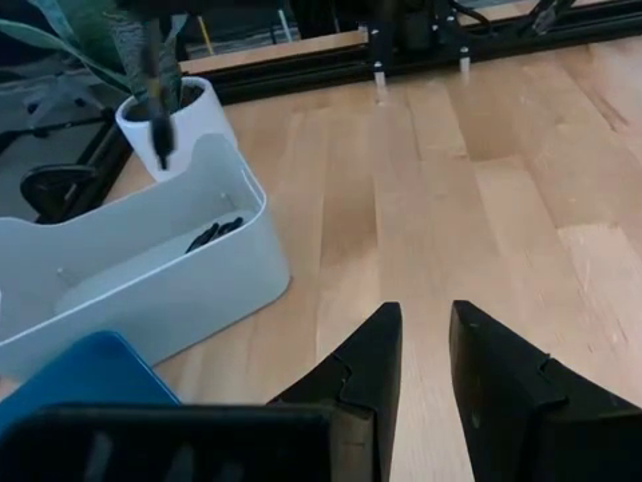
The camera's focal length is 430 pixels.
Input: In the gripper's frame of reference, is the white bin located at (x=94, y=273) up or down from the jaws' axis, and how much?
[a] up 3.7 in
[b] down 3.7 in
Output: [b] down 3.7 in
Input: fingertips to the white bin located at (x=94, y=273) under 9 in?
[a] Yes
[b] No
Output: [b] No
